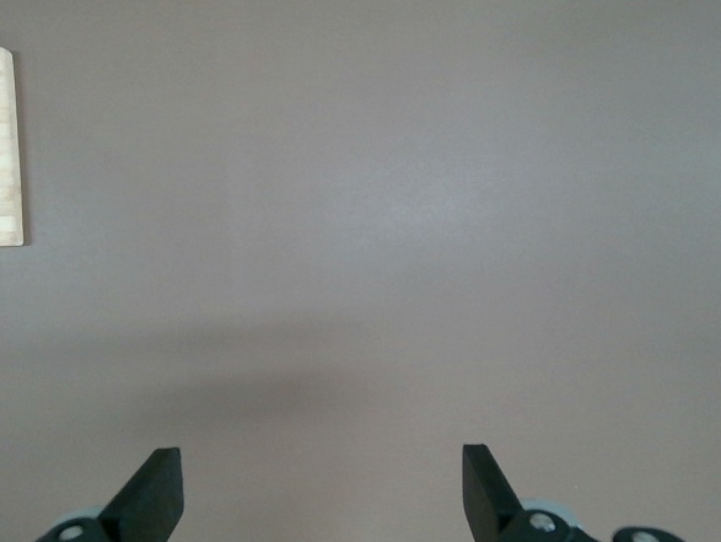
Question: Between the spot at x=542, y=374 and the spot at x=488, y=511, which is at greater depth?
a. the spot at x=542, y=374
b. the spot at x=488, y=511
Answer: a

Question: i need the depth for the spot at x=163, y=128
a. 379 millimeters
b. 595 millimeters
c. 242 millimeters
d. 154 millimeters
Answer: b

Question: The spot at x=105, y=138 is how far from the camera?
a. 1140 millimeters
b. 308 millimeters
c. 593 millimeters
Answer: c

